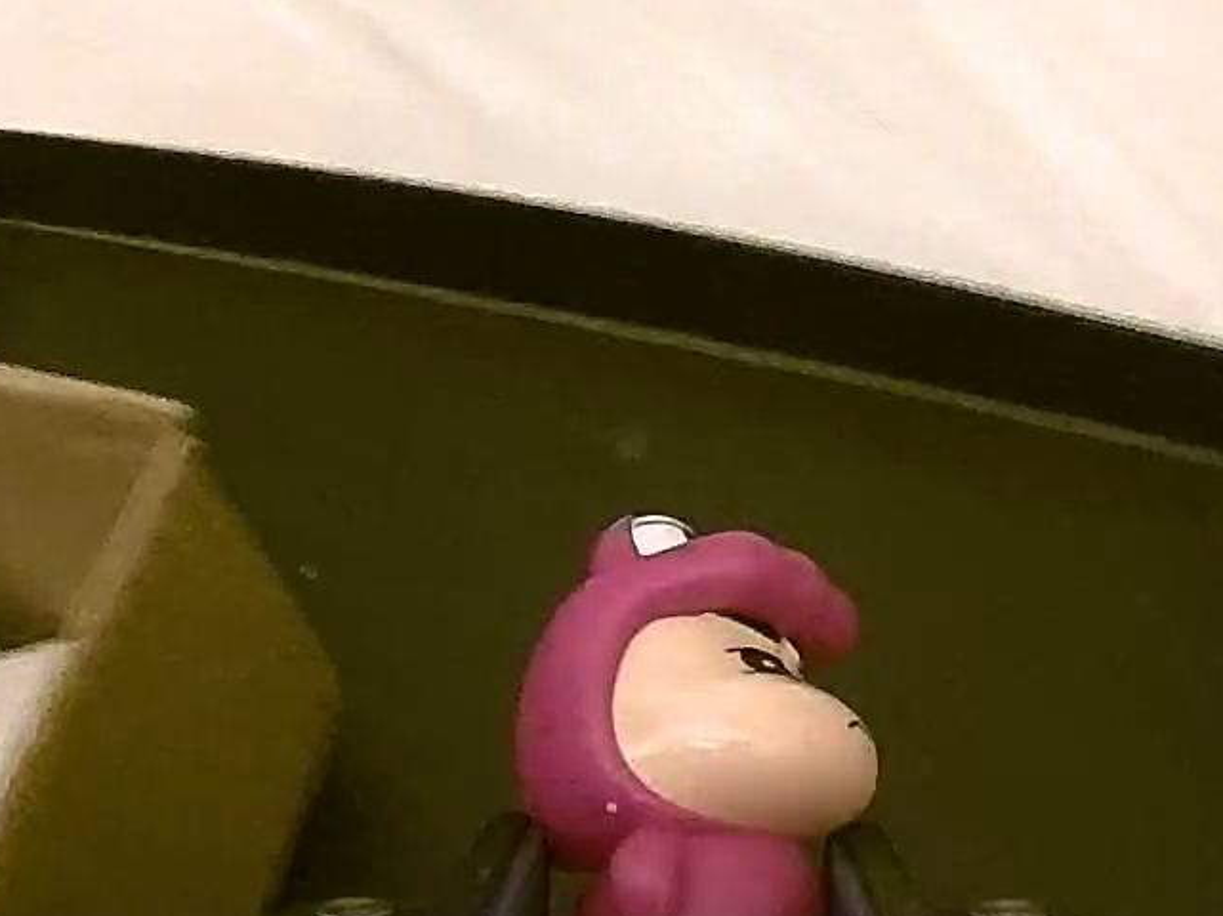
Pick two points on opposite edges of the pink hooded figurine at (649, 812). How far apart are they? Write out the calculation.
Real span: about 3.0 cm
Opposite edges: (531, 812), (859, 812)
Span in pixels = 859 - 531 = 328 px
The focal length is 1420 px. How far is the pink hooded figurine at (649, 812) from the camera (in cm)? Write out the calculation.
Distance = focal length * real span / span in pixels = 1420 * 3.0 / 328 = 13.0 cm
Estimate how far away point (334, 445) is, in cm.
32.9
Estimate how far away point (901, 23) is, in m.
0.41
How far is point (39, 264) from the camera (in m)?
0.37
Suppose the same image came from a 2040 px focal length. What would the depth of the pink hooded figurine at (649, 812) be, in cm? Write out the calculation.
Distance = focal length * real span / span in pixels = 2040 * 3.0 / 328 = 18.7 cm
